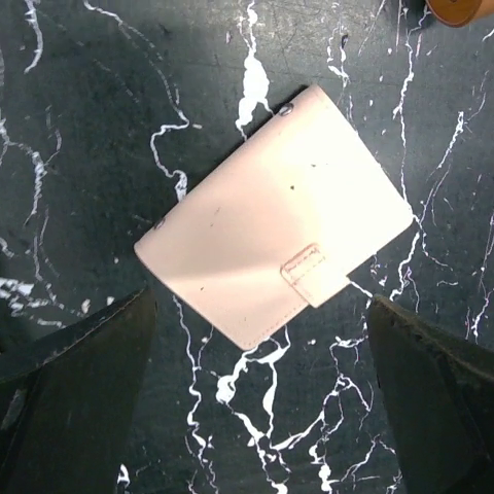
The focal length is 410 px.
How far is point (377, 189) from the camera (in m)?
0.175
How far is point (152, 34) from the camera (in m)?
0.153
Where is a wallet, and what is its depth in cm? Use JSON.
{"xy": [268, 237], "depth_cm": 17.7}
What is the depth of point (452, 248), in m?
0.220
